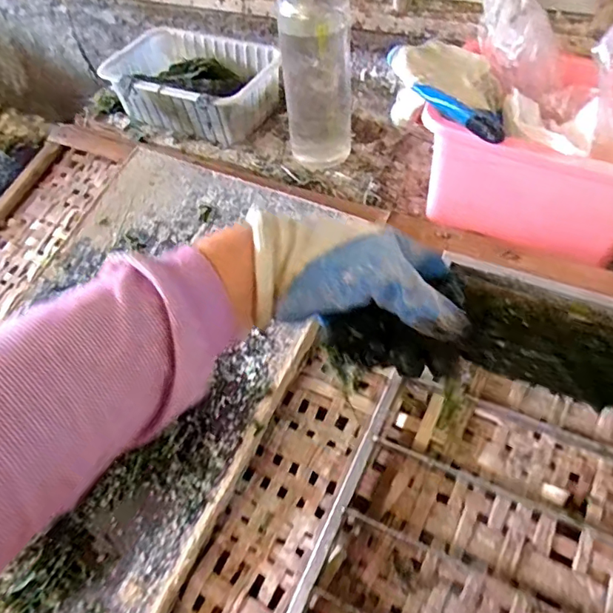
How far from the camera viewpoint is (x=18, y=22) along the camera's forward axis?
103.7cm

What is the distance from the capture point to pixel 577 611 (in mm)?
381

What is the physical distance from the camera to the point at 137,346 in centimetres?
25.4

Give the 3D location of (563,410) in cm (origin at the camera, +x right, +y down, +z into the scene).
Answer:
(22.3, 9.1, 45.1)

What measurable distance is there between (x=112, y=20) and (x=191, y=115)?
31.9 cm

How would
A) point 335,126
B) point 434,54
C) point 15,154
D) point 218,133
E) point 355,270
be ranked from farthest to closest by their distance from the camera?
point 15,154 → point 218,133 → point 335,126 → point 434,54 → point 355,270

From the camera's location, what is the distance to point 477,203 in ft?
2.035

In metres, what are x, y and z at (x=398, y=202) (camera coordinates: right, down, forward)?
(0.124, -0.139, 0.695)

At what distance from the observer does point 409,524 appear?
430 mm

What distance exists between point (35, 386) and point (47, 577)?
0.308 metres

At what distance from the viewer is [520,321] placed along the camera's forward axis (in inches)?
12.47

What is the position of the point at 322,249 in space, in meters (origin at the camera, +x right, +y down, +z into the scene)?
(0.009, -0.032, 0.294)

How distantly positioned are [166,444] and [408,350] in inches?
10.38

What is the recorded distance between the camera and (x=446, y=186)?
612 mm

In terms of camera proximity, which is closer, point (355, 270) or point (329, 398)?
point (355, 270)

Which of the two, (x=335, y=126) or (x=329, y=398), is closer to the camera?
(x=329, y=398)

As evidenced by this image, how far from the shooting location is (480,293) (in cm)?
32.3

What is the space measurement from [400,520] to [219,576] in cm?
16.1

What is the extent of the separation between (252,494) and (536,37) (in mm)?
550

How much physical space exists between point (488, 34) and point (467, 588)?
0.569m

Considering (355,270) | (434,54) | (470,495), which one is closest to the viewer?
(355,270)

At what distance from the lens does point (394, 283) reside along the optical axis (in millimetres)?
298

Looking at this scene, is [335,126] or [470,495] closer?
[470,495]
